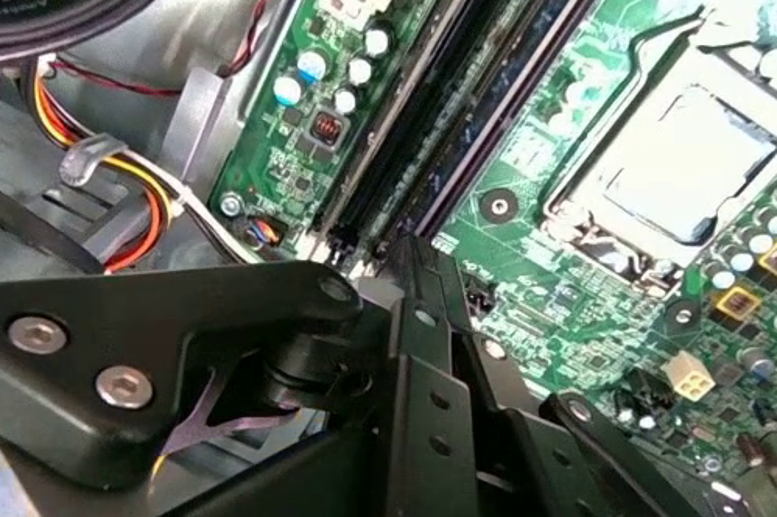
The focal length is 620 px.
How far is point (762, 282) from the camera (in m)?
0.20
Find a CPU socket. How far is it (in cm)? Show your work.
Position in the image: (695, 136)
Endpoints: (603, 113), (737, 215)
Apparent size = sqrt((737 - 603)^2 + (215 - 113)^2) = 168 px
Actual size: about 5.1 cm
Depth = focal length * actual size / apparent size = 620 * 5.1 / 168 = 18.8 cm
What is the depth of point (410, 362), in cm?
10.2
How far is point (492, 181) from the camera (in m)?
0.19
